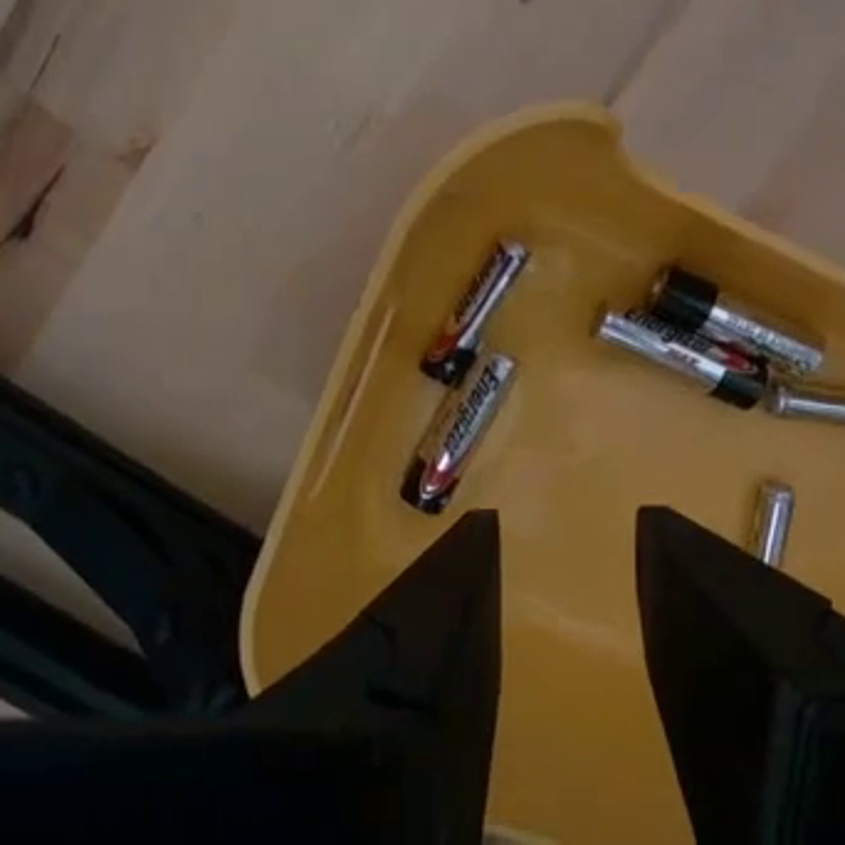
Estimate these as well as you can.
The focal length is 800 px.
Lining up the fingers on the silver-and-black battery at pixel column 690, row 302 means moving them 4.4 cm right and 0.9 cm up.
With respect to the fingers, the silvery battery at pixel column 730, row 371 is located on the right.
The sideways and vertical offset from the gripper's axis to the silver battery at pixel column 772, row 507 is 7.4 cm right and 5.3 cm down.
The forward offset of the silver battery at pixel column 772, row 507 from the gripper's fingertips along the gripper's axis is 11.5 cm.
